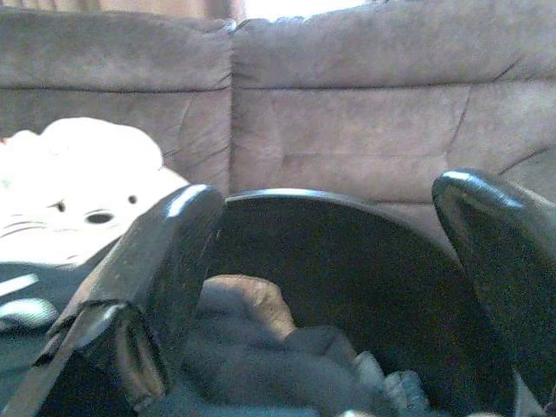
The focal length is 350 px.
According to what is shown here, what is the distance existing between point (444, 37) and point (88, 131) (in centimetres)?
85.1

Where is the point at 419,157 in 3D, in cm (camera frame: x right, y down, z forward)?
(34.5, -11.6, 87.6)

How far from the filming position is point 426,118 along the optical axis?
0.874 meters

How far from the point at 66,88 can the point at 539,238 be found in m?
1.118

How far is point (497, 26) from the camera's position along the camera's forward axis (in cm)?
84.0

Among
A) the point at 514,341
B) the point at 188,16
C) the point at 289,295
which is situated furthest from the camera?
the point at 188,16

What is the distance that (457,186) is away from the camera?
0.295 ft

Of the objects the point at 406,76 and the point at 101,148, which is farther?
the point at 406,76

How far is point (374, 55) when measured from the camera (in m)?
0.874

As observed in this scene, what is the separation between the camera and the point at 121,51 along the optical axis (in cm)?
91.6

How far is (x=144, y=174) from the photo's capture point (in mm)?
670

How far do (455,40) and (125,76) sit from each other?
2.726 feet

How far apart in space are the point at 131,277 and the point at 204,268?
0.027m

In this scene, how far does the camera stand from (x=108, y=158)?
66.0 centimetres

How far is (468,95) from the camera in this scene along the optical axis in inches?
34.29

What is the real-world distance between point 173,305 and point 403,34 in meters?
0.963

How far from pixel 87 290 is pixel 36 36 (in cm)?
114.6

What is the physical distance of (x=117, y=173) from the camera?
0.649 metres

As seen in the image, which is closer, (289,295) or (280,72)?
(289,295)

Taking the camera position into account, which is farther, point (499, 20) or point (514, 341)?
point (499, 20)

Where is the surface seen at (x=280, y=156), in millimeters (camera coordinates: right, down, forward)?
(2, -122, 909)

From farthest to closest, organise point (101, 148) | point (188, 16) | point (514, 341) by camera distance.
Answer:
point (188, 16)
point (101, 148)
point (514, 341)

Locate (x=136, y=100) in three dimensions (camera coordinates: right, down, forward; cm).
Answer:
(-37.6, -27.5, 93.4)
